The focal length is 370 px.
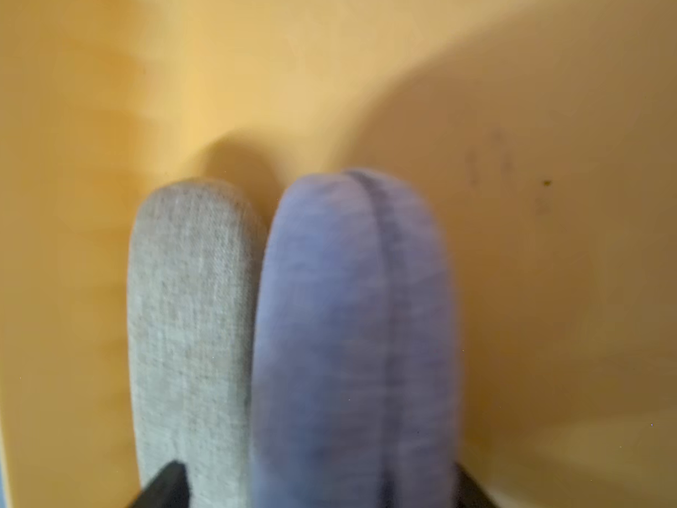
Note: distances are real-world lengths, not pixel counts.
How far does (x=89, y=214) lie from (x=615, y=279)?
0.172 m

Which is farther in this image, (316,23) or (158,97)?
(158,97)

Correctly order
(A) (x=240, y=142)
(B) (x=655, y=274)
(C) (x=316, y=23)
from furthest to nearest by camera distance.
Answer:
(A) (x=240, y=142)
(C) (x=316, y=23)
(B) (x=655, y=274)

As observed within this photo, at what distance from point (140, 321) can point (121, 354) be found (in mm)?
40

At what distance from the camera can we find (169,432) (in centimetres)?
12.3

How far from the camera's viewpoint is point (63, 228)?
13.7cm

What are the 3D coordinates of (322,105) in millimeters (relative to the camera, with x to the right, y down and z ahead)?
(-6, -44, 121)

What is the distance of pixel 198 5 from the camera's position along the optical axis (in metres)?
0.145

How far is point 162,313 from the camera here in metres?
0.122

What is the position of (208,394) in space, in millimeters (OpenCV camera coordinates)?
(-42, 42, 113)

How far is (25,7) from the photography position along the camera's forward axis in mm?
125

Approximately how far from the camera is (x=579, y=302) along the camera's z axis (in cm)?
9.1

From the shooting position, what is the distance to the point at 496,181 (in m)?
0.098

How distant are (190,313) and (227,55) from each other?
0.090 metres

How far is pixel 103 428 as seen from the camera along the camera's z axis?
14.8 centimetres

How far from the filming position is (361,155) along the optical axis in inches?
4.56

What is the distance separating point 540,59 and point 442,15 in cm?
2.7

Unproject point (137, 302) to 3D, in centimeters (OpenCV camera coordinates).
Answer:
(-7.2, 1.6, 12.7)

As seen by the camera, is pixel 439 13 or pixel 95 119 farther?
pixel 95 119

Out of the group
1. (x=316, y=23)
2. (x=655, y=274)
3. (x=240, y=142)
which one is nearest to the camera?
(x=655, y=274)
